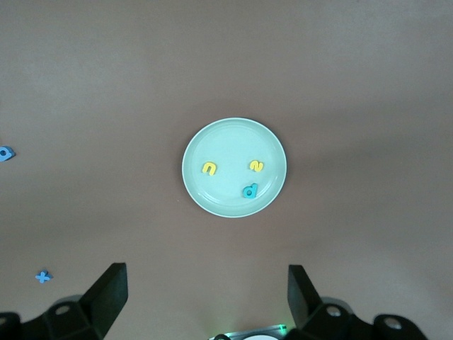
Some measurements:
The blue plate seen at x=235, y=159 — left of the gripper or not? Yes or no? No.
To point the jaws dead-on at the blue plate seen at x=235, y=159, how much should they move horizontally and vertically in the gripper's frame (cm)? Right 2.8 centimeters and up 4.0 centimeters.
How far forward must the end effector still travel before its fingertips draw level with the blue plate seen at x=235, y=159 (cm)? 37.8 centimeters.
